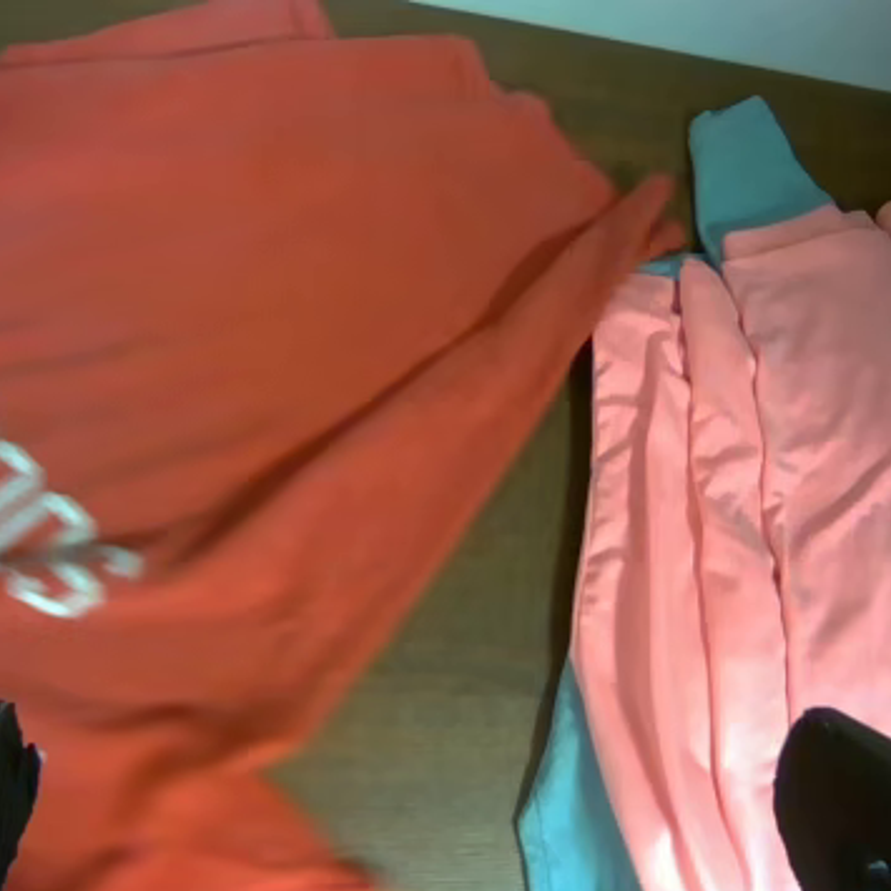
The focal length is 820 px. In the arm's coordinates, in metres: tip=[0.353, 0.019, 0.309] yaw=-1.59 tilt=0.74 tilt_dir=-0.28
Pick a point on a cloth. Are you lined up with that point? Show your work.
Cloth: pixel (829, 565)
Where the gripper would land if lowered straight down: (250, 697)
Error right in the image ≈ 0.295 m
Error up in the image ≈ 0.068 m
Image right, in the arm's axes = (cos(yaw), sin(yaw)) = (cos(-1.59), sin(-1.59)) = (-0.019, -1.000)
Image up, in the arm's axes = (-sin(yaw), cos(yaw)) = (1.000, -0.019)
Move = error right × image right + error up × image up = 0.295 × (-0.019, -1.000) + 0.068 × (1.000, -0.019) = (0.062, -0.296) m
New position = tip + move = (0.353, 0.019) + (0.062, -0.296) = (0.415, -0.277) m
Length of the move = √(0.062² + (-0.296)²) = 0.302 m
Lined up (within 0.02 m)? 0.302 ≥ 0.02, so no
